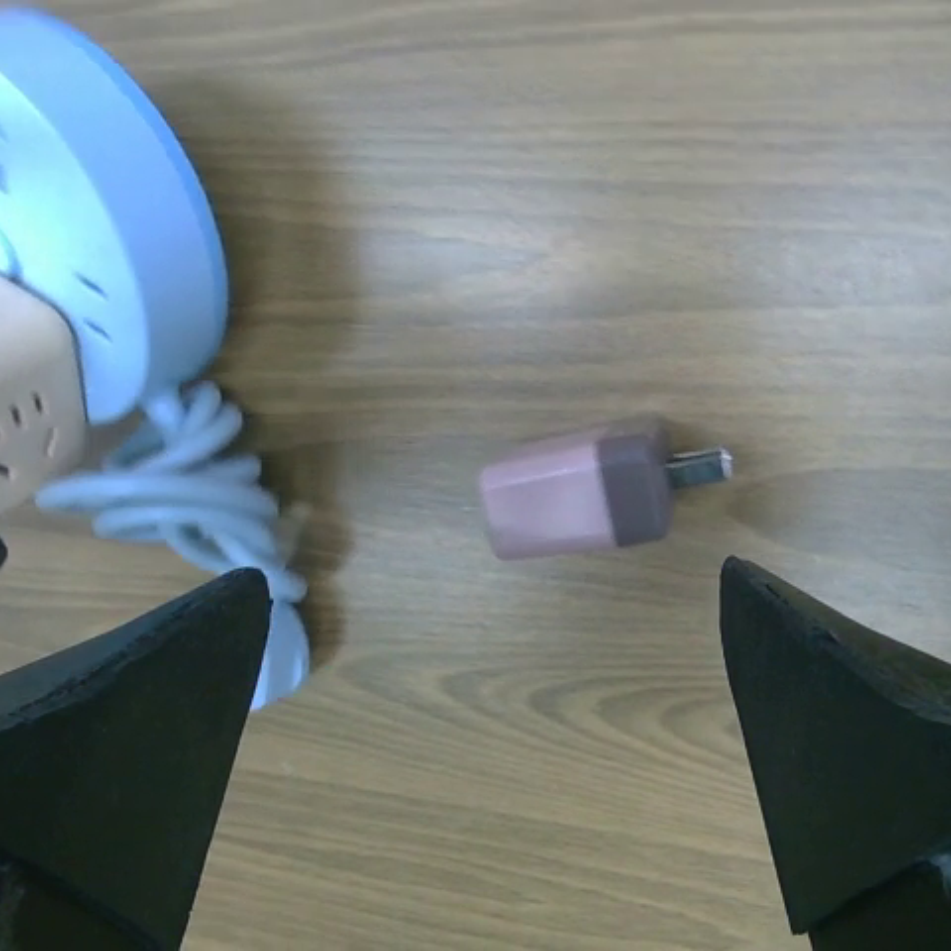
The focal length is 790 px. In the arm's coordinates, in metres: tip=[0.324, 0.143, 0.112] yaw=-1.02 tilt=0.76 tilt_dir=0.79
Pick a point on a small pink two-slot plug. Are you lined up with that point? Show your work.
Small pink two-slot plug: at (591, 490)
Going straight down, the gripper lands at: (538, 533)
Error right in the image ≈ 0.014 m
Error up in the image ≈ 0.011 m
Image right, in the arm's axes = (cos(yaw), sin(yaw)) = (cos(-1.02), sin(-1.02)) = (0.523, -0.852)
Image up, in the arm's axes = (-sin(yaw), cos(yaw)) = (0.852, 0.523)
Move = error right × image right + error up × image up = 0.014 × (0.523, -0.852) + 0.011 × (0.852, 0.523) = (0.017, -0.006) m
New position = tip + move = (0.324, 0.143) + (0.017, -0.006) = (0.341, 0.137) m
Distance to move = √(0.017² + (-0.006)²) = 0.018 m
Lined up (within 0.02 m)? 0.018 < 0.02, so yes
